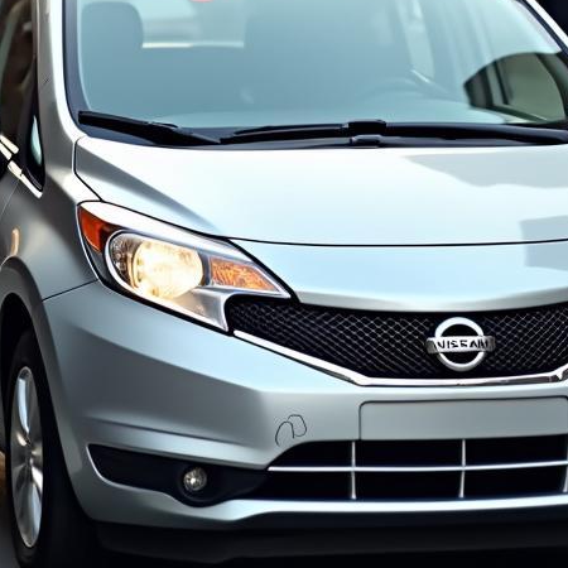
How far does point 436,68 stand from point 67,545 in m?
1.70

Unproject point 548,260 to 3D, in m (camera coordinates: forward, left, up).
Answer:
(6.14, -0.58, 0.05)

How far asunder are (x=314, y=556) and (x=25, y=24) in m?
1.68

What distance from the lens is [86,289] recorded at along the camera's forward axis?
6238 mm

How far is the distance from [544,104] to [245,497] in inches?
64.3

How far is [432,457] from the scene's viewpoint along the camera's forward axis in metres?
6.02

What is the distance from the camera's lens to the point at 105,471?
6.15 metres

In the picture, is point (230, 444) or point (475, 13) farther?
point (475, 13)

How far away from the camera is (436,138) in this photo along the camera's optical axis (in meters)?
6.81

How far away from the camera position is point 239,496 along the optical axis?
6026 millimetres

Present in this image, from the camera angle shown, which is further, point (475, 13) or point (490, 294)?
point (475, 13)

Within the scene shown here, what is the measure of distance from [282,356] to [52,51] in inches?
55.7

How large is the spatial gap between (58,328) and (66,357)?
0.08 m

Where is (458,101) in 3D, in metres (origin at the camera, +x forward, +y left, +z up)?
(7.11, -0.45, 0.47)

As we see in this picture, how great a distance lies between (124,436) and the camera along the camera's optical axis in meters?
6.08

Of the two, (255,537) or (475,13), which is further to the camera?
(475,13)

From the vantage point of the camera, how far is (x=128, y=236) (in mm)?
6210

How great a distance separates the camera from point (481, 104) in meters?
7.14

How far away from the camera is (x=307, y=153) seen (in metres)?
6.54

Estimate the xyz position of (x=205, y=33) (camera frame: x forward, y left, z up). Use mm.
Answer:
(7163, 203, 645)

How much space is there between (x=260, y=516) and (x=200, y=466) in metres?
0.17
